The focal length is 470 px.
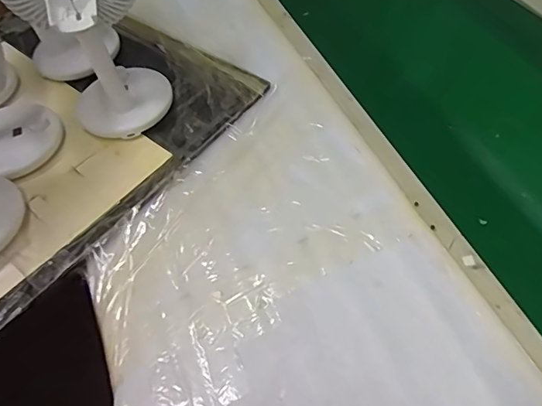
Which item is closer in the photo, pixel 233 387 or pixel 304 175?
pixel 233 387

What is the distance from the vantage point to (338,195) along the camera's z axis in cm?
48.4

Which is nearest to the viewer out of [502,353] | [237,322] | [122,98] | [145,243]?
[502,353]

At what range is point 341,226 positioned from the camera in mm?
461

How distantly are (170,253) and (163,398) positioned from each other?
0.130 meters

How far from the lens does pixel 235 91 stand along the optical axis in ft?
1.919

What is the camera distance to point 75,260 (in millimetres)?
477

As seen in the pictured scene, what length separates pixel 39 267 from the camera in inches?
18.64

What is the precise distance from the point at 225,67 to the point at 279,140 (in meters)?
0.155

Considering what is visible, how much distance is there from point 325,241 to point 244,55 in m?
0.309

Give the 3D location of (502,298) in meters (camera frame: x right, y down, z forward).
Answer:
(0.206, 0.084, 0.408)

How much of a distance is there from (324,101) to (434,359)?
1.034ft

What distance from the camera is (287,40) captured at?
648mm

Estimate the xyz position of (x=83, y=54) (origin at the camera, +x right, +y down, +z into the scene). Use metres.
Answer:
(-0.246, -0.196, 0.620)

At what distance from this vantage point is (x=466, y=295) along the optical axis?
40.8cm

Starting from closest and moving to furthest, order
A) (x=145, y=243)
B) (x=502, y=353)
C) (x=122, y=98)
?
(x=502, y=353), (x=145, y=243), (x=122, y=98)

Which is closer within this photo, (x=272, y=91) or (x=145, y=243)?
(x=145, y=243)

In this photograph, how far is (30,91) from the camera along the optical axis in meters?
0.640

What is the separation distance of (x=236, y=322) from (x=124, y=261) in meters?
0.130

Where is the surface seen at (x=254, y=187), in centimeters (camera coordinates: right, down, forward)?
(-1.7, -1.7, 50.3)

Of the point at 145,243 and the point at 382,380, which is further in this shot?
the point at 145,243

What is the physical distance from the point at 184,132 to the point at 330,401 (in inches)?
13.09

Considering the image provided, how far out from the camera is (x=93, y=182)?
0.531m
